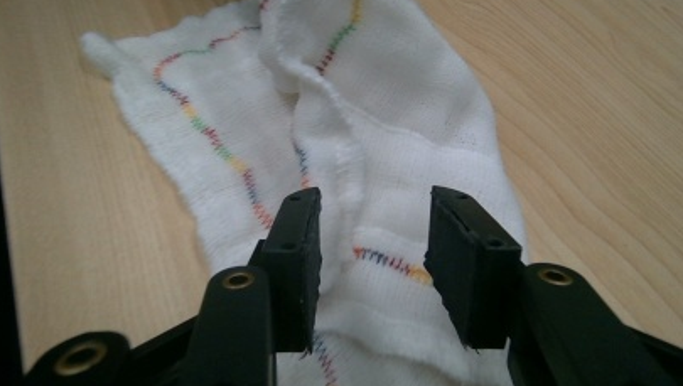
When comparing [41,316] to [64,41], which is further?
[64,41]

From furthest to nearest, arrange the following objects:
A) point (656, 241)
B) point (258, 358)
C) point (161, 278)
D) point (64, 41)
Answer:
point (64, 41) → point (656, 241) → point (161, 278) → point (258, 358)

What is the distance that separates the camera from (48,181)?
0.162 metres

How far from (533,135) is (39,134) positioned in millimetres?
248

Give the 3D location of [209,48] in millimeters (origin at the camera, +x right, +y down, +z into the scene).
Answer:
(-75, -83, 209)

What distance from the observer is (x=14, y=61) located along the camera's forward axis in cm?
19.3

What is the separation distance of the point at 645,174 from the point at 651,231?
1.36 inches

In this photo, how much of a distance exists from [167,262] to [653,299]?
20.8 cm

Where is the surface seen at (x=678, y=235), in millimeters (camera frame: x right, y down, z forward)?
(163, 20, 174)

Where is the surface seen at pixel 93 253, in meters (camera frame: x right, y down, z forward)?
(-0.100, 0.025, 0.149)

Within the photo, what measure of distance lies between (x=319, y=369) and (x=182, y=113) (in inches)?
5.40

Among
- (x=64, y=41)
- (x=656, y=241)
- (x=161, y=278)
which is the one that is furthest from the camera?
(x=64, y=41)

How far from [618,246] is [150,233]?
0.688 ft

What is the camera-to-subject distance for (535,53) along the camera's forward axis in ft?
0.752

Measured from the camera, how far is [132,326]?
0.137 meters

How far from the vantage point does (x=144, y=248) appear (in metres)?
0.151

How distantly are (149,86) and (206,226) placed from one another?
89 millimetres

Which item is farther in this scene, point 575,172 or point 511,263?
point 575,172

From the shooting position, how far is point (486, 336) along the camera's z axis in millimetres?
72

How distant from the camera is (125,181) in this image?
165mm

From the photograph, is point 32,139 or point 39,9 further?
point 39,9

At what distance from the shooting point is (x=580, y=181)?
0.185m

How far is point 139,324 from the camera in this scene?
0.137 meters
